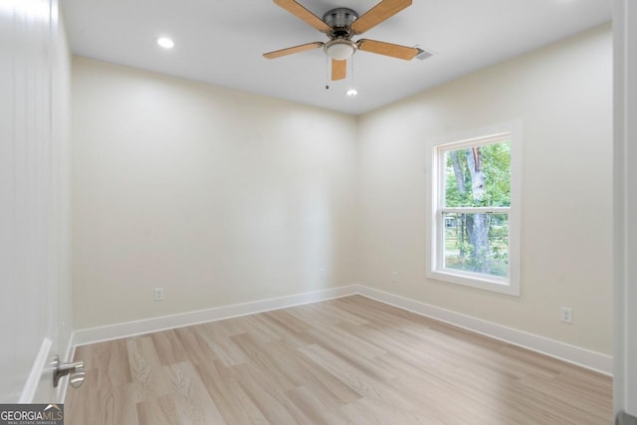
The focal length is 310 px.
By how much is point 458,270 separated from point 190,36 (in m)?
3.65

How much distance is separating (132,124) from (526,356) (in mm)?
4391

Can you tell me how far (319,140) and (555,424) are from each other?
3817 mm

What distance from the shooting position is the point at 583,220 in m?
2.61

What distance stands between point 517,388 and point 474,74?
3.00m

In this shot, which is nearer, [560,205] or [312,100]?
[560,205]

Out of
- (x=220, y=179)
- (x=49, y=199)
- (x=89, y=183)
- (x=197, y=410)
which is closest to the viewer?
(x=49, y=199)

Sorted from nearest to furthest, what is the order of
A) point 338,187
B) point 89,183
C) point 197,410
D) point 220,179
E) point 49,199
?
point 49,199, point 197,410, point 89,183, point 220,179, point 338,187

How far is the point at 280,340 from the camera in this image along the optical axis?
311cm

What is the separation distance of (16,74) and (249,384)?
94.0 inches

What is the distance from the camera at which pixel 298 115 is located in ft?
14.4

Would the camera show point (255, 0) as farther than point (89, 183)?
No

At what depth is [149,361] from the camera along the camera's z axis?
2670 millimetres

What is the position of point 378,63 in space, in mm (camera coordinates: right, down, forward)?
(617, -1529, 3205)

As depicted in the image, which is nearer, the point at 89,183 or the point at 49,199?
the point at 49,199

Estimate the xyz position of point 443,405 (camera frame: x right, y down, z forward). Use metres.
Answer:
(0.83, 1.28, 2.08)

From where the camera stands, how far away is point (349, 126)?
489cm

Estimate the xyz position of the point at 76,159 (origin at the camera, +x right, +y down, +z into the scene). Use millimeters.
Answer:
(-2307, -502, 2979)

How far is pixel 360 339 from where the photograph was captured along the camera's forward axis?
313 cm

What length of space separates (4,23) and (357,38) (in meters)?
2.76

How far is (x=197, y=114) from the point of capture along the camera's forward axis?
362cm

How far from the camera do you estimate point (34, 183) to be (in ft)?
1.87

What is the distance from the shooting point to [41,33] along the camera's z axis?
2.12ft
